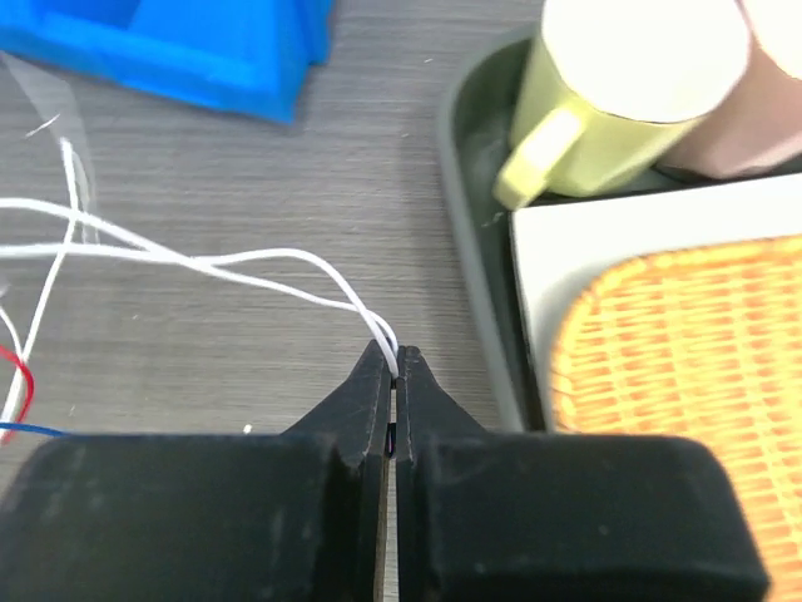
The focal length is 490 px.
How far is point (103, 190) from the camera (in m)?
0.31
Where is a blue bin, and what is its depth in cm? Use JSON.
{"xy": [218, 55], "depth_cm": 26.2}
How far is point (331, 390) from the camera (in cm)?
28.2
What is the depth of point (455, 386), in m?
0.28
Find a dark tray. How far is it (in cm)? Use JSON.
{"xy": [478, 107], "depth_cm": 27.9}
